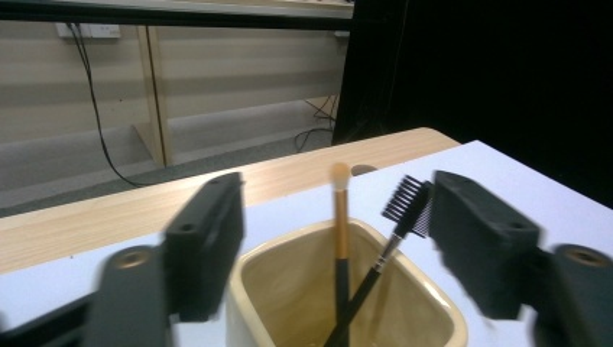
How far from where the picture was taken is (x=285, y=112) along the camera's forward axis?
6.391 feet

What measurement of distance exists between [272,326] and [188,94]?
1.327m

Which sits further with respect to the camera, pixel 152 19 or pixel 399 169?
pixel 152 19

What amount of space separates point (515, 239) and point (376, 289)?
0.382 feet

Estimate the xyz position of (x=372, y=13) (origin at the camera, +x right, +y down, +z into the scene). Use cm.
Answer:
(25.8, -61.6, 120.5)

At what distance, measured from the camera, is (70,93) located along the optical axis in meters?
1.061

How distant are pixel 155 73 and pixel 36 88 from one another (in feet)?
1.215

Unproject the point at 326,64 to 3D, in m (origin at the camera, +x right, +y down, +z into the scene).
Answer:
(0.110, -0.588, 1.693)

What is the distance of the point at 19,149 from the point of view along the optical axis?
118.1 centimetres

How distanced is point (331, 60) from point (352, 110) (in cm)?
42.6

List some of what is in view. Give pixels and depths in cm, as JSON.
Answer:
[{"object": "cream cup", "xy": [302, 288], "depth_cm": 17.4}]

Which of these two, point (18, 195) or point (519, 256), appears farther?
point (18, 195)

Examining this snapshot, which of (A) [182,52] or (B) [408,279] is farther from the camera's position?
(A) [182,52]

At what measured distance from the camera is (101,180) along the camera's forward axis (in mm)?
1320

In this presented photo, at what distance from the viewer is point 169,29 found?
3.832ft

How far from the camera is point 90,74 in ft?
3.367

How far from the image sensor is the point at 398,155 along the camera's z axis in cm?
51.1

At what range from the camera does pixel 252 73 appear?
4.791ft
